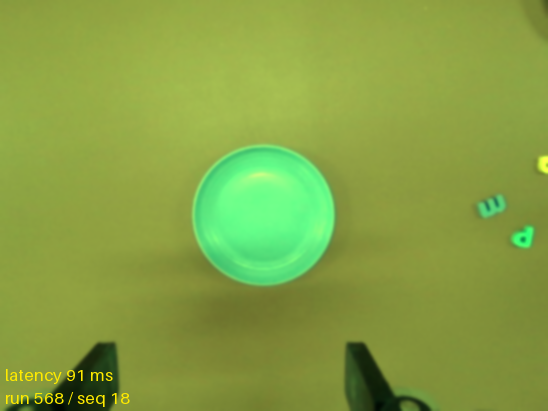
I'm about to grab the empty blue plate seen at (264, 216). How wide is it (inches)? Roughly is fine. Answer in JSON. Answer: {"value_in": 8}
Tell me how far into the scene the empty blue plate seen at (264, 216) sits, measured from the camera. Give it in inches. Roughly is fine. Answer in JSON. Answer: {"value_in": 22}
